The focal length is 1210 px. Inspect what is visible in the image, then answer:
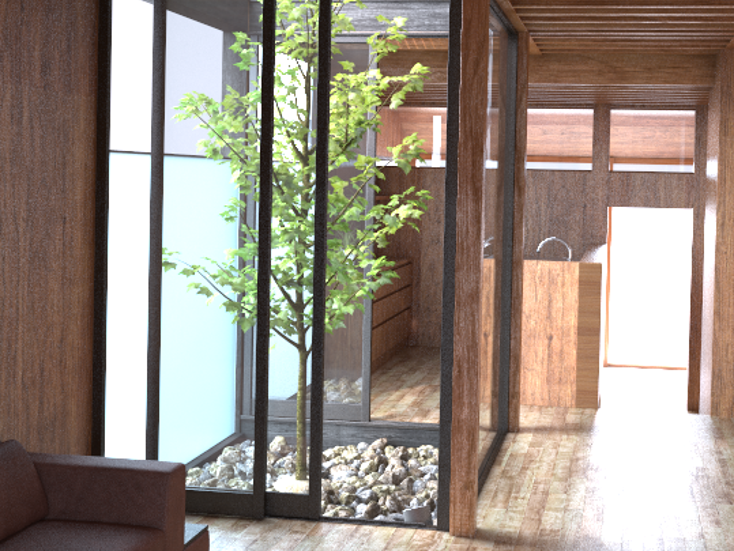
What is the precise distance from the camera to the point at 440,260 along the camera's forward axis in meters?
10.4

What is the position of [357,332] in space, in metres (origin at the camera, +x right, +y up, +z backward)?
(-0.05, -0.33, -7.14)

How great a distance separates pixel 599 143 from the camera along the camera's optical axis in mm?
10002

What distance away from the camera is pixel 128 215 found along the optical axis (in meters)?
5.17

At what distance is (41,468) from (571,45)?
4650mm

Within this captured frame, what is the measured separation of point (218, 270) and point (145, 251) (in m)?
0.33

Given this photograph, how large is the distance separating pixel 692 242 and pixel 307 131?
571 centimetres

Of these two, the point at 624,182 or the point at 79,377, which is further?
the point at 624,182

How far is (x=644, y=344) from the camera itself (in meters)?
12.2

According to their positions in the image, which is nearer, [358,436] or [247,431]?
[247,431]

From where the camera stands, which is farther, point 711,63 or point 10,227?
point 711,63

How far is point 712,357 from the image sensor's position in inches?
296

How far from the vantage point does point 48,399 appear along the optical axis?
4.85m

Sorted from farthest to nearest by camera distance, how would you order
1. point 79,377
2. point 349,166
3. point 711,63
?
point 711,63 → point 349,166 → point 79,377

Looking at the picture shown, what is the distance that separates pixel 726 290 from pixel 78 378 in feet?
13.7

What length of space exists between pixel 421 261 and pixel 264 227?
544 centimetres

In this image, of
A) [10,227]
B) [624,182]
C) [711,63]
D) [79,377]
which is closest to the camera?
[10,227]

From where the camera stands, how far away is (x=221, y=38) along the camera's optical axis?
16.5 feet

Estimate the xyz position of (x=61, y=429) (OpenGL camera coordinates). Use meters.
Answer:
(-1.23, -0.62, -4.98)

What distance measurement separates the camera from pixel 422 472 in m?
6.52

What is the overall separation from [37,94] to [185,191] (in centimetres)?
77

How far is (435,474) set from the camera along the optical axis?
6.53 metres

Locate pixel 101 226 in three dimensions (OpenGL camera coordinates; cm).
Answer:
(-113, 21, -518)
